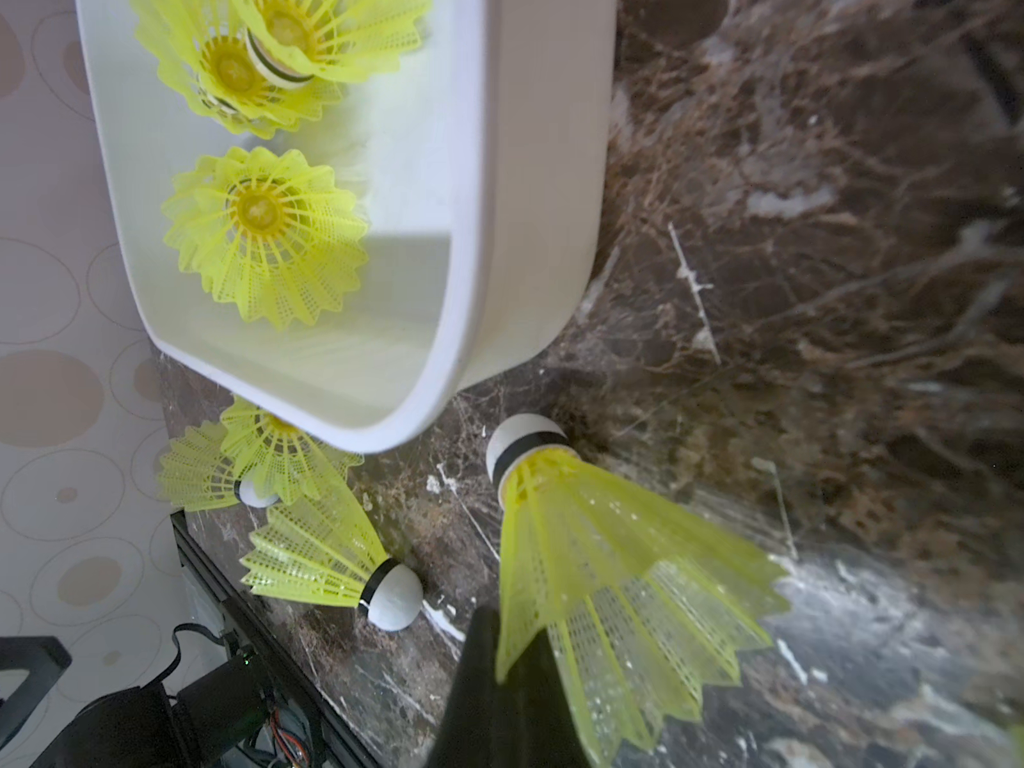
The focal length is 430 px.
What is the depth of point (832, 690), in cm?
10.5
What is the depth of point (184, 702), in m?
0.37
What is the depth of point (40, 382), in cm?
48.7
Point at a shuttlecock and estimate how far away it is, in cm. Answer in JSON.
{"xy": [318, 558], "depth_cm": 19.9}
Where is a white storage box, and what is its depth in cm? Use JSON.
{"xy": [467, 142], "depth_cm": 6.1}
